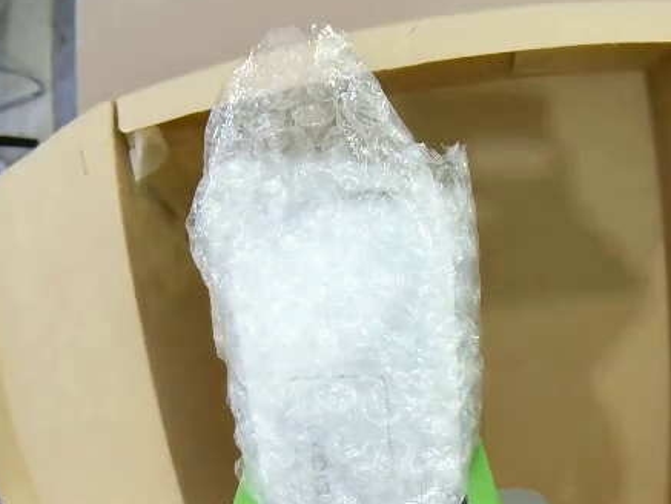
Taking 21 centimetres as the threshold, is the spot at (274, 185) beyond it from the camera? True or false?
False.
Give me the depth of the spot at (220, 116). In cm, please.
Looks like 11.1 centimetres.
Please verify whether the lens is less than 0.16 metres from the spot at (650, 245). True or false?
False.
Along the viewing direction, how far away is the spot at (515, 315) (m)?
About 0.218 metres.
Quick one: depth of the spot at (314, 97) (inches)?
It's roughly 4.2 inches from the lens.
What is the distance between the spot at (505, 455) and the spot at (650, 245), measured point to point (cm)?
Straight line: 10.9 centimetres.
